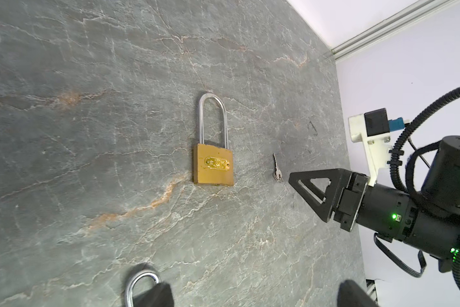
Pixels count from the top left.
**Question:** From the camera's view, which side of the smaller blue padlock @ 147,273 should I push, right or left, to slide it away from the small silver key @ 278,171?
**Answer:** right

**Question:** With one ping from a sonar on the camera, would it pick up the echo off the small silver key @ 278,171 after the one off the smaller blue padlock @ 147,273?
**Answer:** yes

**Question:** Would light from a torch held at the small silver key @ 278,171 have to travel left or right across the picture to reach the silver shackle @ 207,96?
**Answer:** left

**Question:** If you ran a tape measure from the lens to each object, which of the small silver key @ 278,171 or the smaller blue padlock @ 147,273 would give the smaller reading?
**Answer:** the smaller blue padlock

